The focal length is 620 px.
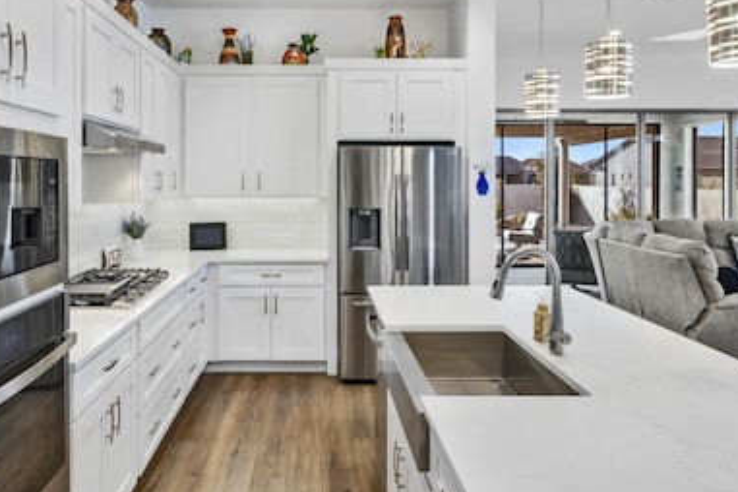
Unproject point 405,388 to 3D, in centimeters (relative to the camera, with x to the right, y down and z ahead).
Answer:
(10, 41, 182)

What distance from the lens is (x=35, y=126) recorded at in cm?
172

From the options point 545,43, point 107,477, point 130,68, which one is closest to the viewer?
point 107,477

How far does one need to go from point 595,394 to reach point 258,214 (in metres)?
3.89

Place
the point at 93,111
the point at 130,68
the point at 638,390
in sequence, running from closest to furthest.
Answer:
the point at 638,390
the point at 93,111
the point at 130,68

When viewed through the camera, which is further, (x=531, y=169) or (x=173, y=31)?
(x=531, y=169)

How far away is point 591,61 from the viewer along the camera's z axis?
2674mm

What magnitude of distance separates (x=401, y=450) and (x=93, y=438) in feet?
3.49

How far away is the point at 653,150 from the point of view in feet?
25.1

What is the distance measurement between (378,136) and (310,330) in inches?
60.4

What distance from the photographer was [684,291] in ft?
15.7

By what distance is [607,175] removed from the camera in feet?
25.2

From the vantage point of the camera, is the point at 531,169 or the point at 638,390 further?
the point at 531,169

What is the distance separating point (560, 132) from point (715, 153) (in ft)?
6.06

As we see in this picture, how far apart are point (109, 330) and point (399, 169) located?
2604 mm

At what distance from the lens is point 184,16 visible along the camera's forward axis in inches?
196

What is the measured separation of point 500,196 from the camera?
754 cm

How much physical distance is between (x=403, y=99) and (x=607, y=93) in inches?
82.8

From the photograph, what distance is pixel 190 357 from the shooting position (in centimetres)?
394

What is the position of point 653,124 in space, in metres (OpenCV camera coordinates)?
(3.33, -1.44, 7.62)

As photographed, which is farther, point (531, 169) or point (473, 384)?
point (531, 169)

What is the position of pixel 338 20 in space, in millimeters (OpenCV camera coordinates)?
(-268, -1866, 5070)

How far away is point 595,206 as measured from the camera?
7.71 m
